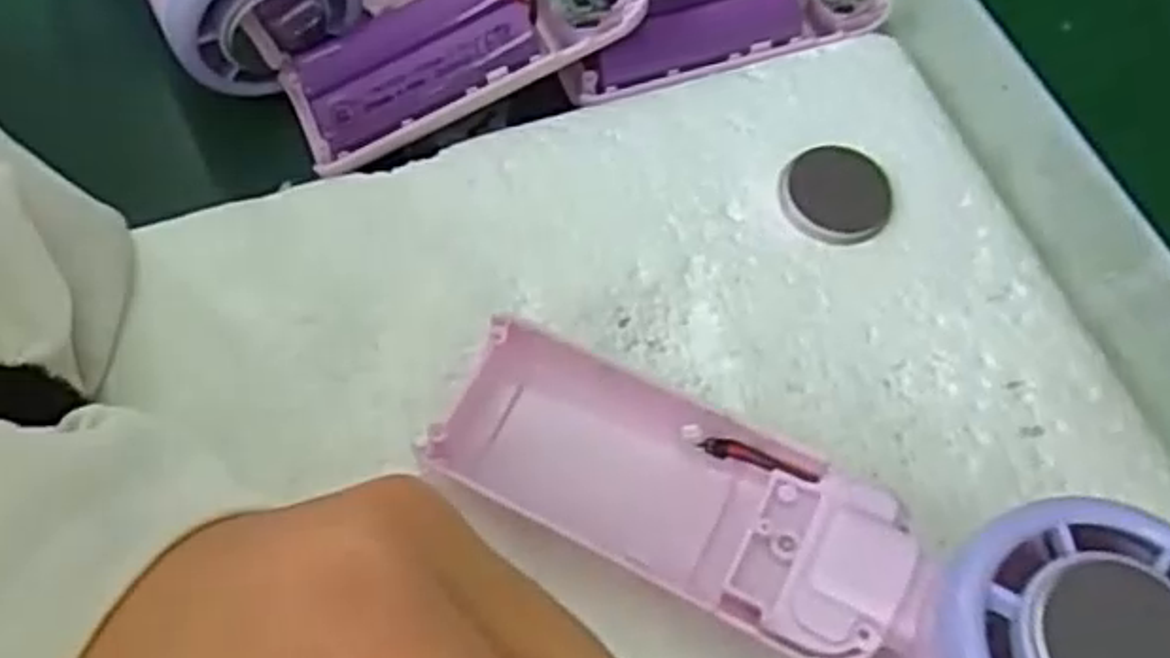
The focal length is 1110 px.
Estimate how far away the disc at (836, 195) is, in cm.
30.6
